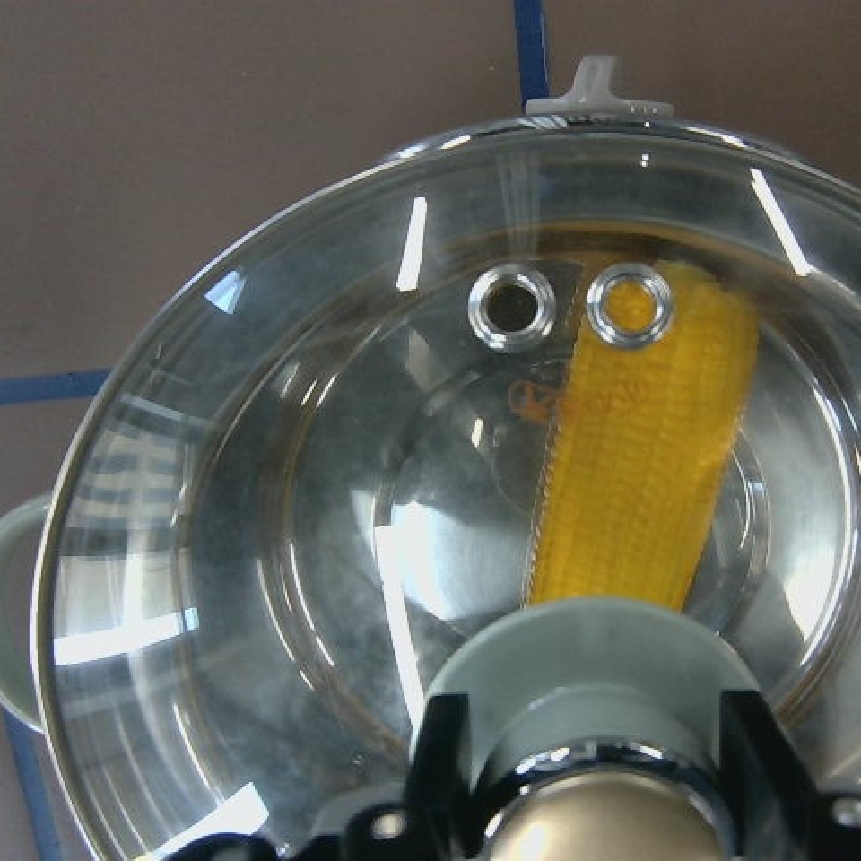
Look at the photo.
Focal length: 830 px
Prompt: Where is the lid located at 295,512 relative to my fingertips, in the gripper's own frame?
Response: left by 87 millimeters, up by 24 millimeters, forward by 104 millimeters

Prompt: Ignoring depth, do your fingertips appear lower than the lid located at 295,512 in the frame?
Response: yes

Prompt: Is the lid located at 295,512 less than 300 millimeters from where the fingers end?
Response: yes

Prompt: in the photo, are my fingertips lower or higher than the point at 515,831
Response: higher

